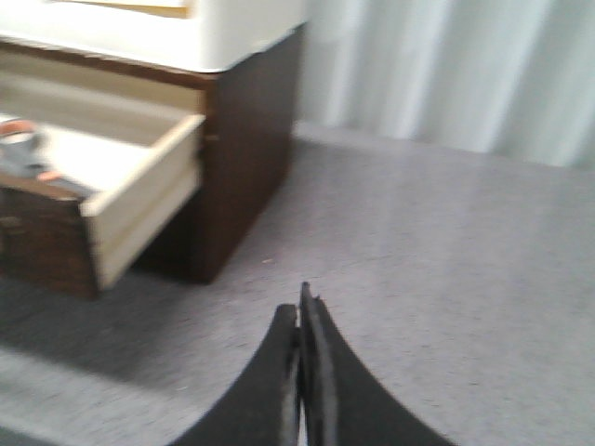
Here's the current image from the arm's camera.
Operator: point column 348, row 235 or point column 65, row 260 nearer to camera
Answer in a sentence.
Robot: The nearer one is point column 65, row 260.
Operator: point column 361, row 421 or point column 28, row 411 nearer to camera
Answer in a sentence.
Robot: The nearer one is point column 361, row 421.
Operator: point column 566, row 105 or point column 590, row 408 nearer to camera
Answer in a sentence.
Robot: The nearer one is point column 590, row 408.
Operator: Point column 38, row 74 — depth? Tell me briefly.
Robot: Roughly 47.5 centimetres from the viewpoint.
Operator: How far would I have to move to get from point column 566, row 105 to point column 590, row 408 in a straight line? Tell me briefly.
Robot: roughly 49.5 centimetres
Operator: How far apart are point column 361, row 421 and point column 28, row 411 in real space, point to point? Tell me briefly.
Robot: approx 35.6 centimetres
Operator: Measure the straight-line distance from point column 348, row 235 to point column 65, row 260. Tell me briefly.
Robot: Approximately 34.2 centimetres.
